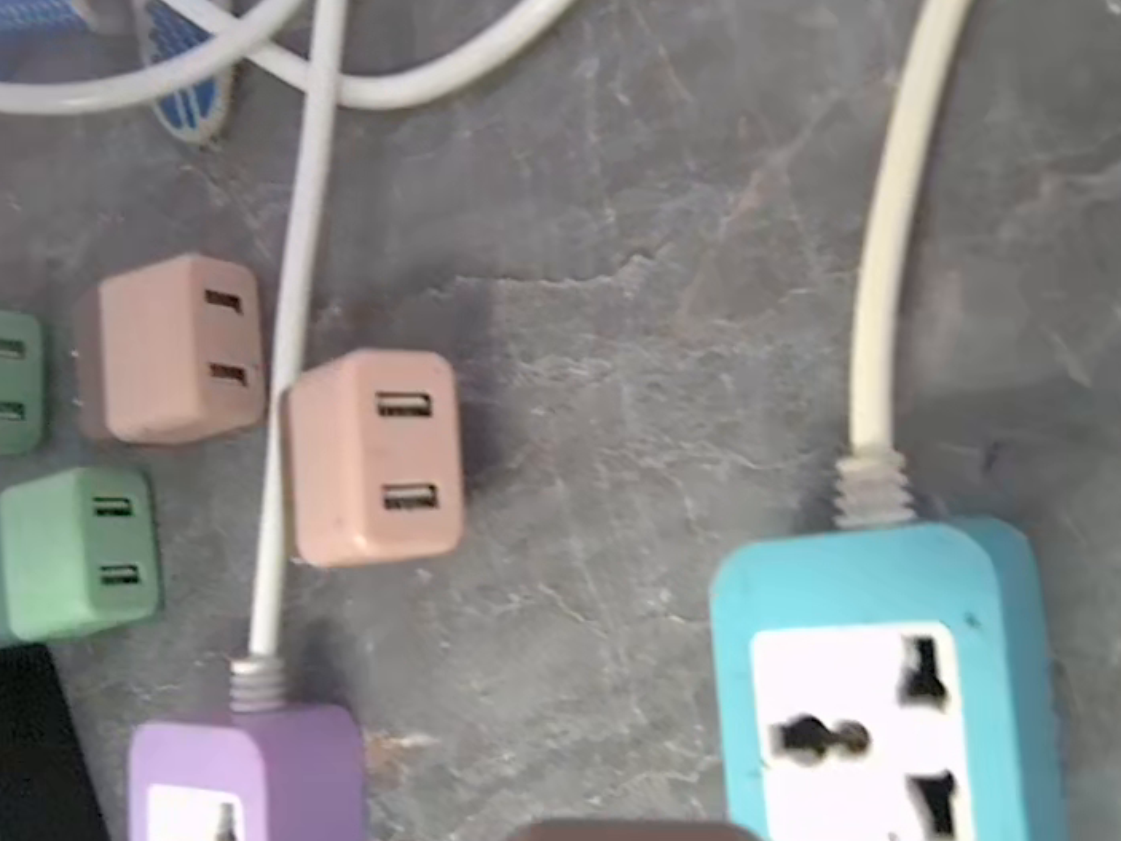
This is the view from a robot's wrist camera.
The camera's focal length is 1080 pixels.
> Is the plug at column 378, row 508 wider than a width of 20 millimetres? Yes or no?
yes
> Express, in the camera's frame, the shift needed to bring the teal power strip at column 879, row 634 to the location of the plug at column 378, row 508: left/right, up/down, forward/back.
90 millimetres to the left / 17 millimetres up / 48 millimetres forward
